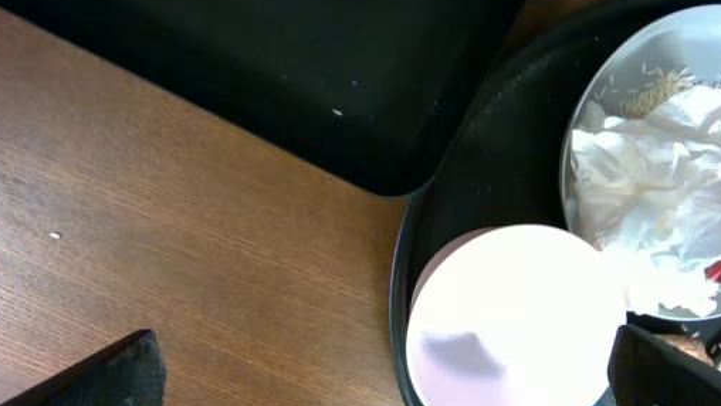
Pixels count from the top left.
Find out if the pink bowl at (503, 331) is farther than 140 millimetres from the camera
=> yes
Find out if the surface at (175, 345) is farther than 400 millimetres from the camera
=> no
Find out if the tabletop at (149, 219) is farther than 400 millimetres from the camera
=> no
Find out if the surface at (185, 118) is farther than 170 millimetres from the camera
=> yes
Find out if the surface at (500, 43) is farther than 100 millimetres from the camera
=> yes
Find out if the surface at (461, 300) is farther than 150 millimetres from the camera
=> yes
